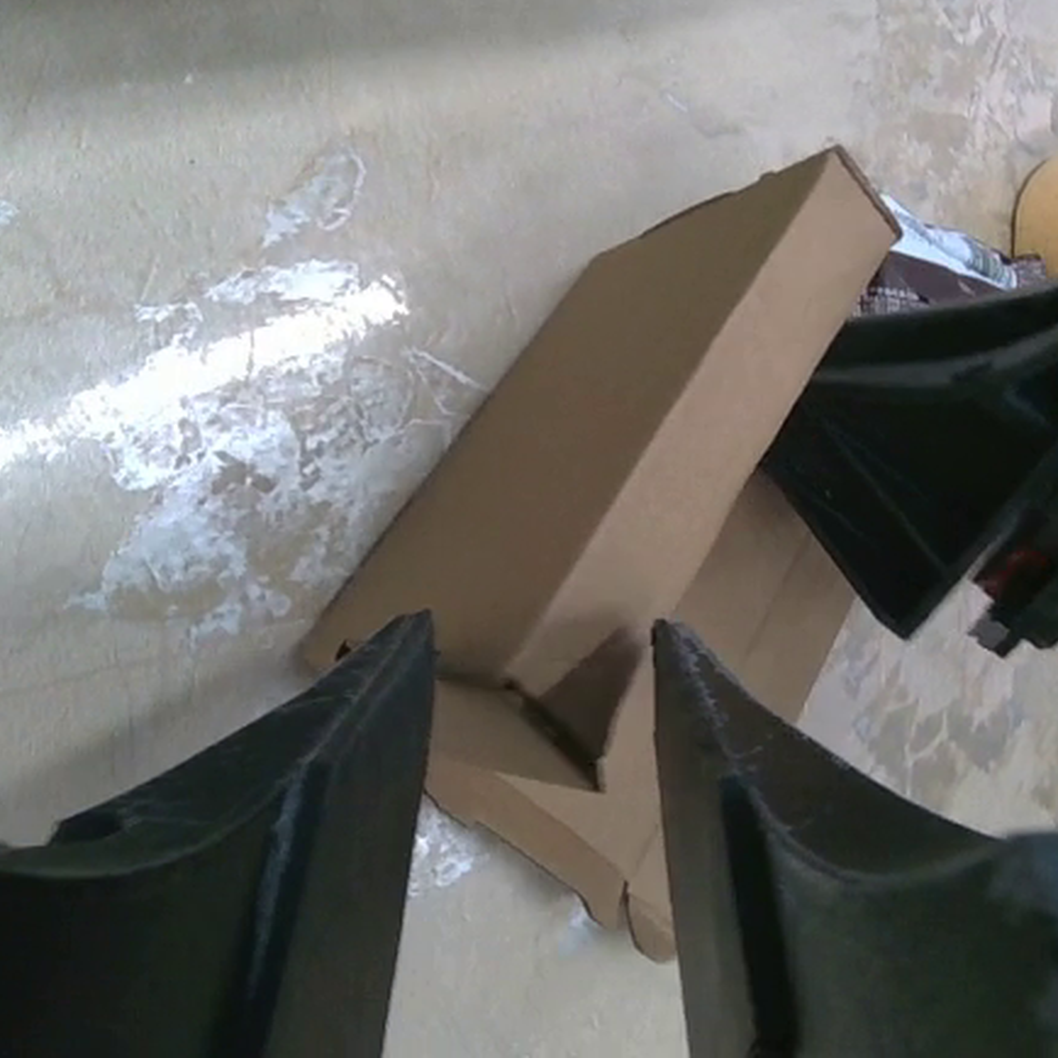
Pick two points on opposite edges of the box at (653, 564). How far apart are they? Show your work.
True span ~ 16.2 cm
Endpoints: (468, 819), (896, 232)
Apparent span = sqrt((896 - 468)**2 + (819 - 232)**2) = 726 px
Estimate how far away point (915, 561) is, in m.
0.218
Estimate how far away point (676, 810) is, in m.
0.105
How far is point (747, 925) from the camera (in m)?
0.062
